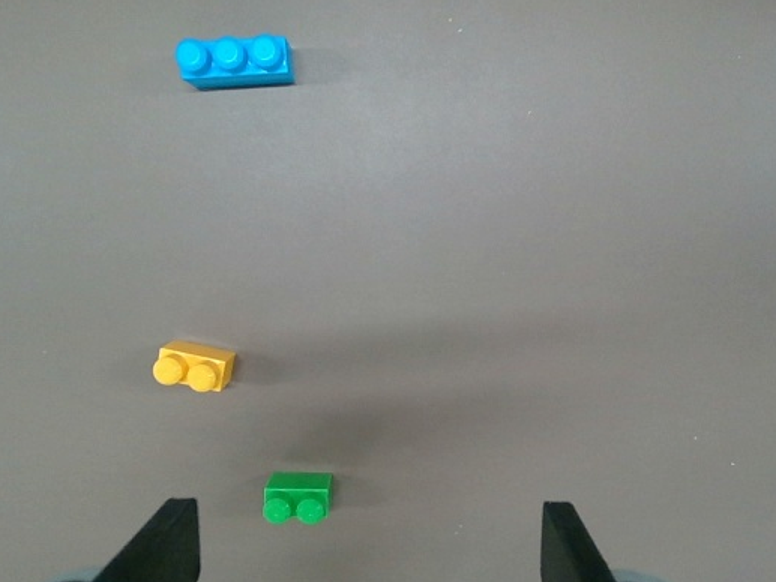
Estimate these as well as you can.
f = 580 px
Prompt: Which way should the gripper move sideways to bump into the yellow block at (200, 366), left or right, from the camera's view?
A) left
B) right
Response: A

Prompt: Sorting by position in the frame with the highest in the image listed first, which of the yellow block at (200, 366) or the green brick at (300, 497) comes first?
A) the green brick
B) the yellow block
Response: B

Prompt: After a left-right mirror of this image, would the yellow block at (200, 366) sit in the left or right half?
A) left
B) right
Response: B

